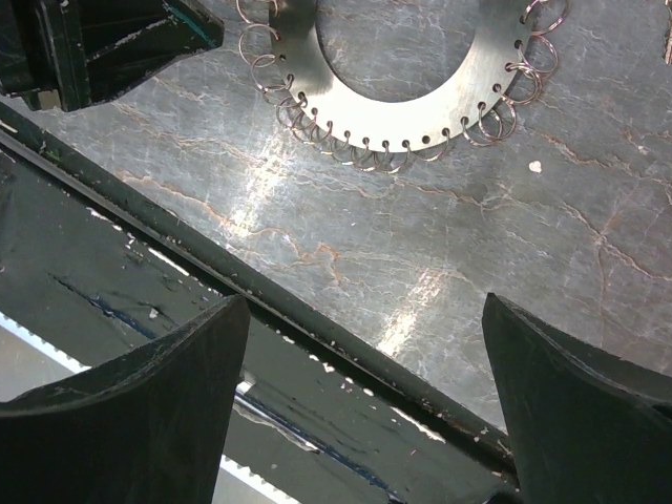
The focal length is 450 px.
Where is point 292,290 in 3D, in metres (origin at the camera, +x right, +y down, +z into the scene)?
(-0.028, 0.025, 0.299)

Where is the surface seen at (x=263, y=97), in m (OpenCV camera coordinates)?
(-0.042, -0.091, 0.268)

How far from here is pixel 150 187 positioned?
302mm

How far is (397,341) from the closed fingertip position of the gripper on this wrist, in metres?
0.15

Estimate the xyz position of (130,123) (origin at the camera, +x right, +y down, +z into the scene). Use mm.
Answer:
(-127, -81, 292)

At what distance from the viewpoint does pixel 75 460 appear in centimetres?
6.5

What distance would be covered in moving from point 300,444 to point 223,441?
0.21 meters

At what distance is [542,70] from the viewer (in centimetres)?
23.0

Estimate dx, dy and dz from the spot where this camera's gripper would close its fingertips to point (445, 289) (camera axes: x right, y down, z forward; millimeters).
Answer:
(58, 5, 126)

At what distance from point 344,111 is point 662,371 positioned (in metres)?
0.25

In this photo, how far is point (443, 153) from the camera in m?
0.25

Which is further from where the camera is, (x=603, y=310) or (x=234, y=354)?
(x=603, y=310)

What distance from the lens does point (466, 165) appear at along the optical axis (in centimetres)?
25.2

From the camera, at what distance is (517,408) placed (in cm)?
11.2

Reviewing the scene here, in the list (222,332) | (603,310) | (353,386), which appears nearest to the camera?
(222,332)

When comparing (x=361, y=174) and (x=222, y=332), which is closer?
(x=222, y=332)

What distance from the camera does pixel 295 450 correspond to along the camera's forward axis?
33.0cm

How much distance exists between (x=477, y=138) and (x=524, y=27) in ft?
0.20

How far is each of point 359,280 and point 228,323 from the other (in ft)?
0.53

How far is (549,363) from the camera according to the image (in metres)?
0.09

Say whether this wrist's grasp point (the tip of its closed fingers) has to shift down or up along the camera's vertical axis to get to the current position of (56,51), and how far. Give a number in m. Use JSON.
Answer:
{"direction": "up", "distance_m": 0.088}

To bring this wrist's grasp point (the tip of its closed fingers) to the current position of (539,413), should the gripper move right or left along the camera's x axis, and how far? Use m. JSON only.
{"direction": "right", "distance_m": 0.036}

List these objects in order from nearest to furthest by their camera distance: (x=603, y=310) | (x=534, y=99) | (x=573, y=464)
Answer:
1. (x=573, y=464)
2. (x=534, y=99)
3. (x=603, y=310)

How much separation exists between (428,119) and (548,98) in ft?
0.21

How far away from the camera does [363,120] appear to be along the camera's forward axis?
0.26m

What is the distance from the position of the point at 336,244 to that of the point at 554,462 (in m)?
0.20

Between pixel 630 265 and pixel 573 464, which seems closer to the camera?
pixel 573 464
